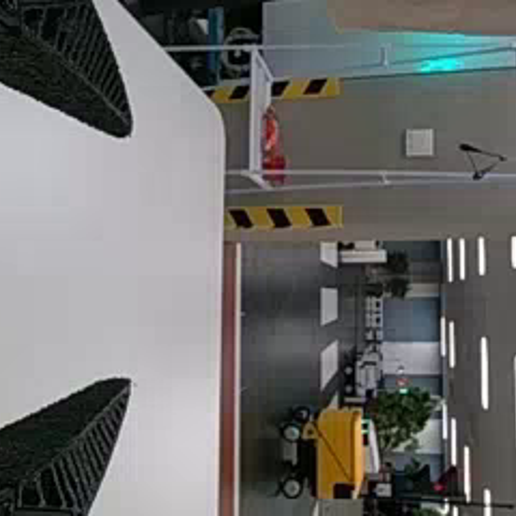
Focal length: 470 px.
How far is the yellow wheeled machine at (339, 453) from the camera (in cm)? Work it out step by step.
Actual size ~ 64.0 cm
Edge pixels: (297, 453), (364, 453)
Size in pixels = 364 - 297 = 67 px
Depth = focal length * actual size / size in pixels = 470 * 64.0 / 67 = 449.0 cm
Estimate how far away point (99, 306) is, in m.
0.37
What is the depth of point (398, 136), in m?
2.17
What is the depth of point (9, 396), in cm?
28.5
